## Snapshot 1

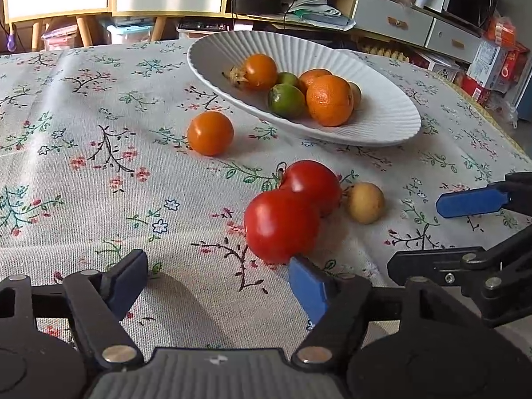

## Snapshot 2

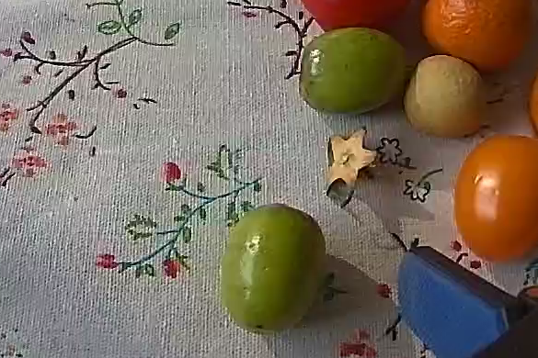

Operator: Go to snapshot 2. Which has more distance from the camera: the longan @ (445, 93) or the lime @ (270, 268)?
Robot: The longan.
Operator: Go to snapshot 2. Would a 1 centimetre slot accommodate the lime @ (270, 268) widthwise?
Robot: No.
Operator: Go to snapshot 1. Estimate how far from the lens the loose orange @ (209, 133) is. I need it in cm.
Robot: 21.3 centimetres.
